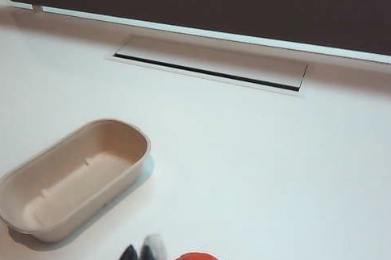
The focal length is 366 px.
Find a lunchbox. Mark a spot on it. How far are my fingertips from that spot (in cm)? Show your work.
Where the fingertips would meet: pixel (141, 252), depth ≈ 9.6 cm
Lunchbox: pixel (70, 179), depth ≈ 48.8 cm
Forward = object depth − fingertip depth = 48.8 − 9.6 = 39.2 cm
Right of the fingertips ≈ -13.1 cm
Down from the fingertips ≈ 5.5 cm
Distance = √(forward² + right² + down²) = √(39.2² + (-13.1)² + 5.5²) = 41.7 cm
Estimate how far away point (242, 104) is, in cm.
60.1
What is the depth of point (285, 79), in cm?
64.9
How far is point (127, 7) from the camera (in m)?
0.818
